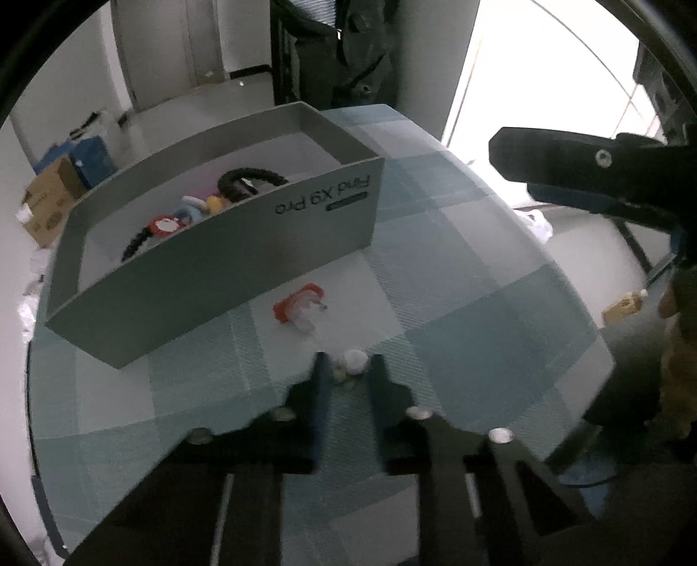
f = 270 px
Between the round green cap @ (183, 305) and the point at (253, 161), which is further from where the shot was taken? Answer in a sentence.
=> I can't tell, because I don't see any round green cap.
